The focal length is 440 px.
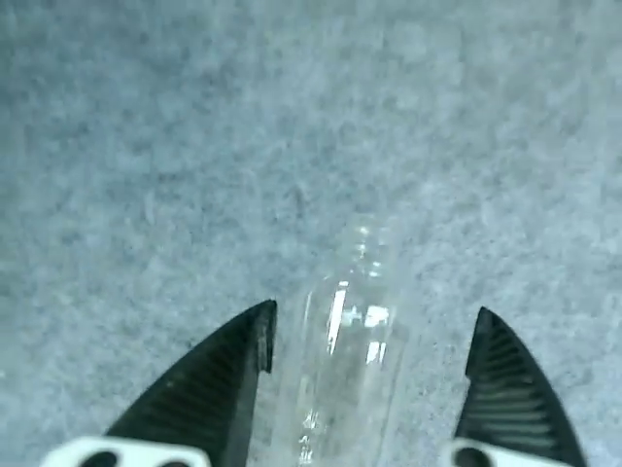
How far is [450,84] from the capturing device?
0.144 meters

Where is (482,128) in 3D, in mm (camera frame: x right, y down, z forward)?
(54, -35, 148)

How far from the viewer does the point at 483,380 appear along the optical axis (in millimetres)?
96

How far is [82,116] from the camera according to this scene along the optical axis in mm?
142

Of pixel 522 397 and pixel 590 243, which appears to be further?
pixel 590 243

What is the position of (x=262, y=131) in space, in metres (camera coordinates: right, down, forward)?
(-0.020, -0.034, 0.145)

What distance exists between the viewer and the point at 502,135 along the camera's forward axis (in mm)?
149

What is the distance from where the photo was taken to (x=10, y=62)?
13.6cm

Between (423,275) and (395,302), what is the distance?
0.047ft

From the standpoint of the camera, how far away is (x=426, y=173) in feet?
0.496

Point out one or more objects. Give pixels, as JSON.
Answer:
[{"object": "half-seen clear bottle", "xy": [339, 389]}]

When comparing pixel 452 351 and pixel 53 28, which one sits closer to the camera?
pixel 53 28

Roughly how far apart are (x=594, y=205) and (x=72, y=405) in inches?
8.19

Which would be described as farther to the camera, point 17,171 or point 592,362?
point 592,362

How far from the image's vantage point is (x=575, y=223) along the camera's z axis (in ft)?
0.518

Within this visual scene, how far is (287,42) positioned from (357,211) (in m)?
0.059

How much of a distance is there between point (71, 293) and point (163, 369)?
43 mm

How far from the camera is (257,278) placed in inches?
6.27
